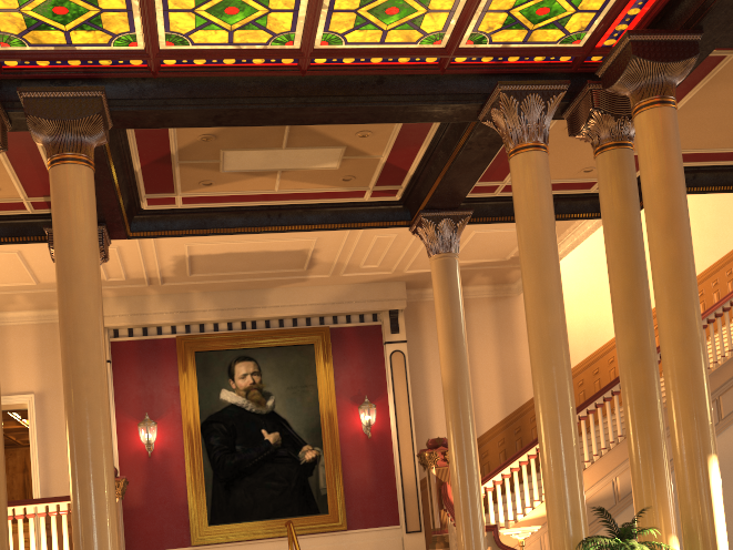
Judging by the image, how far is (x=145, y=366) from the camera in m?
15.8

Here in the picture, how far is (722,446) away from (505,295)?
527 centimetres

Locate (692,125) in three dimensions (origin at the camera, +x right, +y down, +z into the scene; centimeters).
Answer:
(356, -161, 1100)

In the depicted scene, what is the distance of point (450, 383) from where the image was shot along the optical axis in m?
11.5

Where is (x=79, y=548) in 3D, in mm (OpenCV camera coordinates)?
(-2223, 2116, 7342)

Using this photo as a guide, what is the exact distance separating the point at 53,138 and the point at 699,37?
17.3 ft

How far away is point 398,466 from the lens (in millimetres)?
15908

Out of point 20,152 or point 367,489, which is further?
point 367,489

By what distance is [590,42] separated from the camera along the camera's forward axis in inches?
349

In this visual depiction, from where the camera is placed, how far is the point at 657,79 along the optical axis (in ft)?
27.1

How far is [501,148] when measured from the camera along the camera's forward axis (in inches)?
435

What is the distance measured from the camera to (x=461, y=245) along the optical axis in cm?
1485

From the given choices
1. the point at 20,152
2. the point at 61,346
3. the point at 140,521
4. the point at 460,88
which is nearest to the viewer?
the point at 61,346

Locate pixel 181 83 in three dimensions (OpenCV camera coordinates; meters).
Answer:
(-1.60, -1.59, 8.72)

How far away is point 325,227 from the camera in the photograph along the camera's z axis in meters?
12.2

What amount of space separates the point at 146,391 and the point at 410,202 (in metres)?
6.04

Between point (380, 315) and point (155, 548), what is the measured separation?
537 centimetres

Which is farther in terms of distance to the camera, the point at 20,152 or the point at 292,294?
the point at 292,294

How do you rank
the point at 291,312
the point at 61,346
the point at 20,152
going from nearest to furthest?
the point at 61,346 < the point at 20,152 < the point at 291,312

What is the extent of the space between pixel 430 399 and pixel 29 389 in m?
6.65

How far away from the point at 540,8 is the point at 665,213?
6.42 feet

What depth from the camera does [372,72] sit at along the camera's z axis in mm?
8959

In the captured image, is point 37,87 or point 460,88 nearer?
point 37,87
